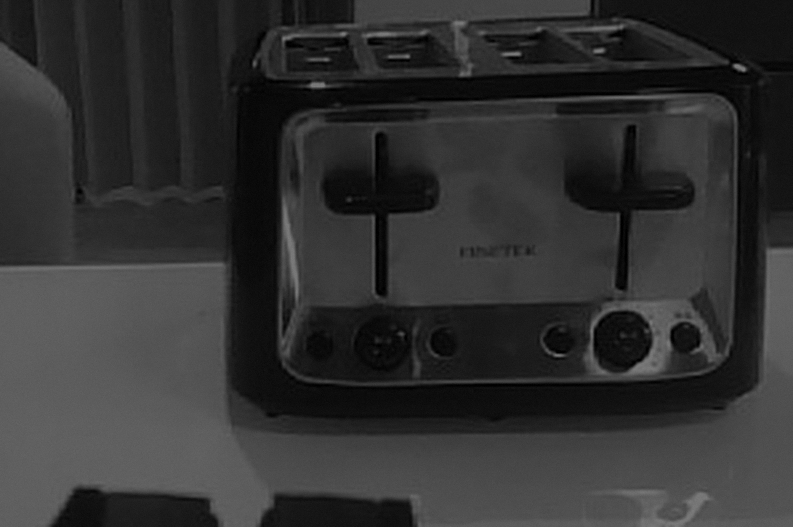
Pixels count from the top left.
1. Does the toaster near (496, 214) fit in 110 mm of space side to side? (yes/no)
no
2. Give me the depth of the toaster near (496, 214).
~617 mm
